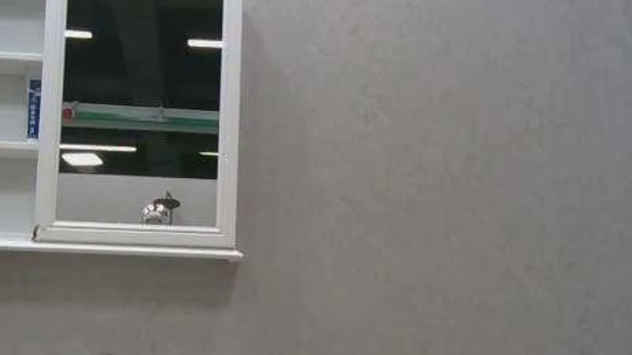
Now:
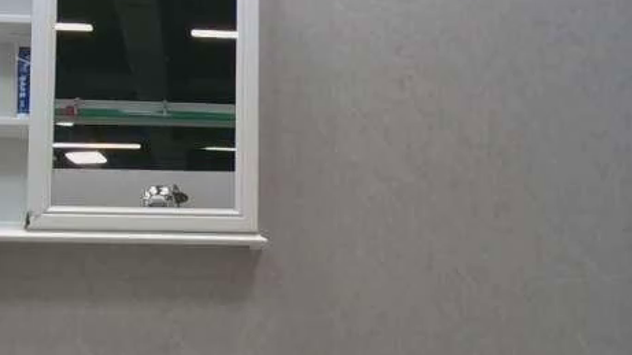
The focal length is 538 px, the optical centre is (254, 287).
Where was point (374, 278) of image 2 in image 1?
[338, 289]
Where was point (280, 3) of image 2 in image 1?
[261, 45]
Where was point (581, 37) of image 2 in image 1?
[526, 81]
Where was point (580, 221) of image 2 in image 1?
[521, 243]
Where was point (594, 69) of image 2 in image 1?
[536, 109]
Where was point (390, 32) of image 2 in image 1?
[357, 72]
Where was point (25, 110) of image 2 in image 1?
[34, 136]
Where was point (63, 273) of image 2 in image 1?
[64, 278]
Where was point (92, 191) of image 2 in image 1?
[92, 207]
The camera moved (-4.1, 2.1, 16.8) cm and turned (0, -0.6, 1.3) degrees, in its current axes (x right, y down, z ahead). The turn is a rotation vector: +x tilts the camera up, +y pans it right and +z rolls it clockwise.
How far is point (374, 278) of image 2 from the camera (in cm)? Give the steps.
Match in image 1: (338, 289)
Lens distortion: small
Corrected for the turn = (338, 289) rotated by (0, 0.6, -1.3) degrees = (344, 287)
Shift in x = 344 - 374 = -30 px
Pixels from centre = 344 - 254 = 90 px
Depth = (focal length * move right - pixels from centre * move ahead) / shift = (538 * (-4.1) - 90 * 16.8) / (-30) = (-2205.8 - 1512) / (-30) = -3717.8 / (-30) = 123.9 cm
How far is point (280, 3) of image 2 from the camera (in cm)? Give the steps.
Match in image 1: (261, 45)
Lens distortion: small
Corrected for the turn = (261, 45) rotated by (0, 0.6, -1.3) degrees = (261, 45)
Shift in y = 45 - 3 = 42 px
Pixels from centre = 45 - 287 = -242 px
Depth = (focal length * move down - pixels from centre * move ahead) / shift = (538 * 2.1 - (-242) * 16.8) / 42 = (1129.8 - (-4065.6)) / 42 = 5195.4 / 42 = 123.7 cm
